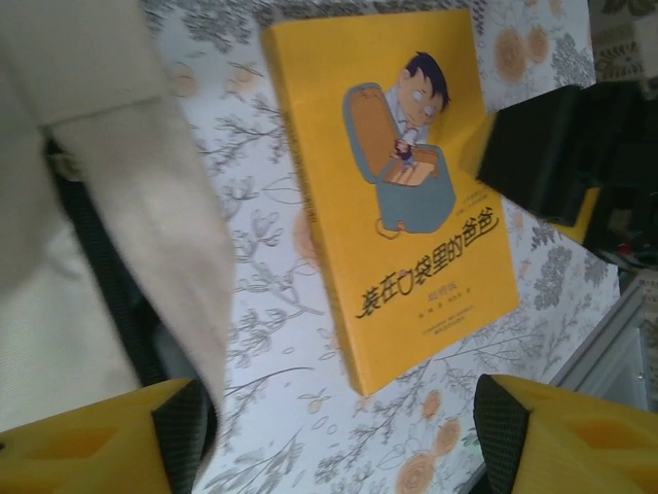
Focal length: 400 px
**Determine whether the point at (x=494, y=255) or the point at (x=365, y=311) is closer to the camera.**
The point at (x=365, y=311)

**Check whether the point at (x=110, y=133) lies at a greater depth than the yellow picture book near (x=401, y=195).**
No

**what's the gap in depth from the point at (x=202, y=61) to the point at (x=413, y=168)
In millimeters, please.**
Roughly 60 mm

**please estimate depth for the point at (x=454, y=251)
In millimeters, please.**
Roughly 267 mm

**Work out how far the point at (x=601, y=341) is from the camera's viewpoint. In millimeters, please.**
Roughly 451 mm

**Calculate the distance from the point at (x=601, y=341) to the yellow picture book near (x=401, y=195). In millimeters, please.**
Roughly 366 mm

